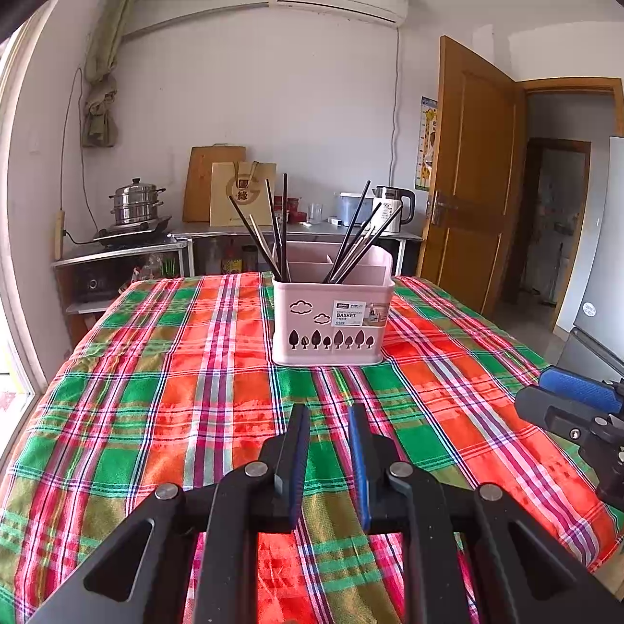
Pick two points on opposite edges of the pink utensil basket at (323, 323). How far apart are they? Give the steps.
Actual size ~ 13.9 cm
Edges: (274, 303), (390, 305)
Size in the image = sqrt((390 - 274)**2 + (305 - 303)**2) = 116 px
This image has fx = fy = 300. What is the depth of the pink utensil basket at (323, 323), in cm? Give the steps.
Depth = focal length * actual size / size in the image = 300 * 13.9 / 116 = 35.9 cm
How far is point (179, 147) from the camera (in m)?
1.222
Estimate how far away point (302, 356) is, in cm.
37.2
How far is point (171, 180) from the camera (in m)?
1.295
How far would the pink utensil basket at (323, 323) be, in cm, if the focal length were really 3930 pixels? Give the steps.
Depth = focal length * actual size / size in the image = 3930 * 13.9 / 116 = 470.9 cm
